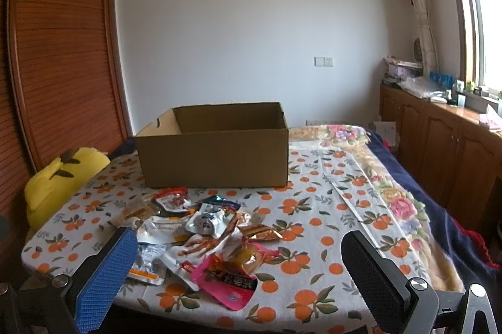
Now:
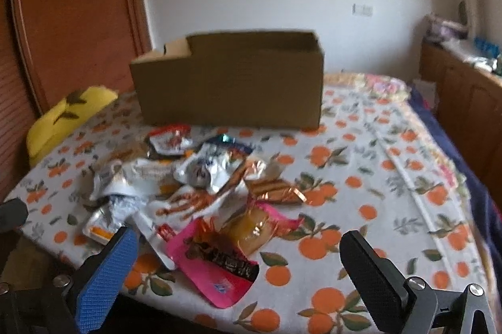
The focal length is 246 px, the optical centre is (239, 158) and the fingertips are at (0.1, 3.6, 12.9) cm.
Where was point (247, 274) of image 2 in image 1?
[249, 286]
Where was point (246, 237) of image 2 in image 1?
[246, 262]
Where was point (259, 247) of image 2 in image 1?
[254, 270]
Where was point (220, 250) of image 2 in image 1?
[229, 273]
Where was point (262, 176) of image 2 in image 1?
[249, 224]
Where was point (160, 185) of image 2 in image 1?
[174, 235]
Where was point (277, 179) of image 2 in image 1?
[260, 225]
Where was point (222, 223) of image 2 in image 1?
[228, 256]
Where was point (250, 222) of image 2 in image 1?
[248, 253]
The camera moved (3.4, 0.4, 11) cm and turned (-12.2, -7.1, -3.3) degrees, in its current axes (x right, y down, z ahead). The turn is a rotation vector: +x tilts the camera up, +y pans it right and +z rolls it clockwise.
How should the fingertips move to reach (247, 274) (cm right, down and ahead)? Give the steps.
Same point in image 1: (249, 286)
Lens distortion: too large to triangulate
Depth ≈ 17.9 cm
Right of the camera ≈ 0.6 cm
Down from the camera ≈ 9.2 cm
From the fingertips = (right, down, depth) - fingertips = (0.6, 9.2, 17.9) - (0.1, 3.6, 12.9) = (0.5, 5.6, 5.0) cm
Is that point where the fingertips would close? no
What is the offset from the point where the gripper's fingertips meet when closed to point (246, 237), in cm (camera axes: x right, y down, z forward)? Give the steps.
Same point in image 1: (246, 262)
Lens distortion: too large to triangulate
Depth ≈ 18.9 cm
Right of the camera ≈ 0.5 cm
Down from the camera ≈ 6.3 cm
From the fingertips = (right, down, depth) - fingertips = (0.5, 6.3, 18.9) - (0.1, 3.6, 12.9) = (0.4, 2.7, 6.0) cm
Is that point where the fingertips would close? no
